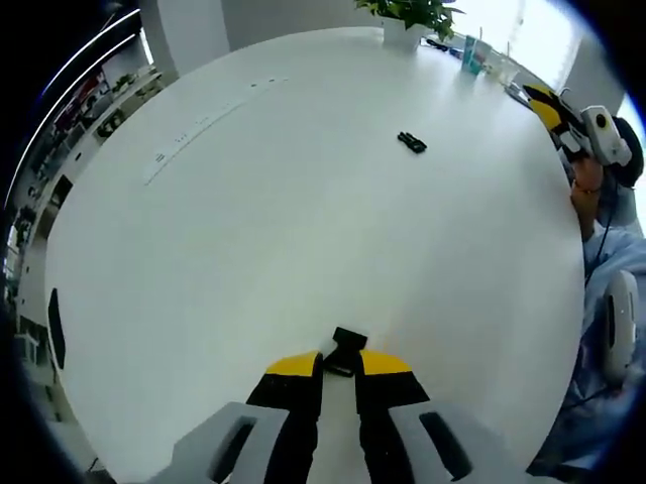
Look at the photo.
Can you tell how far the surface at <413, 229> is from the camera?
15.6 cm.
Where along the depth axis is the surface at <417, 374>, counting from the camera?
11.4 cm.
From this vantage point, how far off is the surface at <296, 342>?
12.3 cm.
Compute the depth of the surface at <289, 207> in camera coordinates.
16.3 cm.
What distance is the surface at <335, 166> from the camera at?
18.1 cm.
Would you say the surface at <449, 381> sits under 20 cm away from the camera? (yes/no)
Yes.
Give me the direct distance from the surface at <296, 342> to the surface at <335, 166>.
14.7 cm.
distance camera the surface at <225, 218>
16.0 cm.
